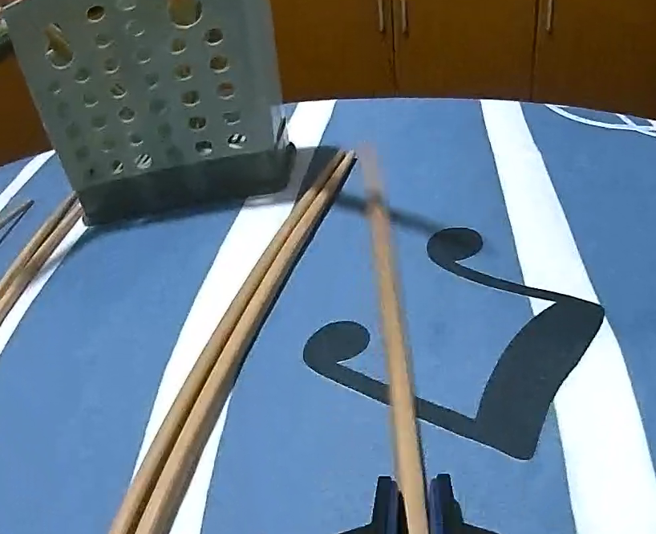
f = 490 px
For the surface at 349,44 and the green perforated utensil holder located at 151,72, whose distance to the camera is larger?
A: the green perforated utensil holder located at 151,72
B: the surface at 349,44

B

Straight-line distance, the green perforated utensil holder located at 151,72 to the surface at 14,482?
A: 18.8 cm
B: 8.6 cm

A

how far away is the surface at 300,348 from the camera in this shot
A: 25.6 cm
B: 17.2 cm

B

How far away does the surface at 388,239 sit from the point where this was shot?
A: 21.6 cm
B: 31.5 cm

A

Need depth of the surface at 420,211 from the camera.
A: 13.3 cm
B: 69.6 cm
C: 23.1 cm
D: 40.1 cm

C

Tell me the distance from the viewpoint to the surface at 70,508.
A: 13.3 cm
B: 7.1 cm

A

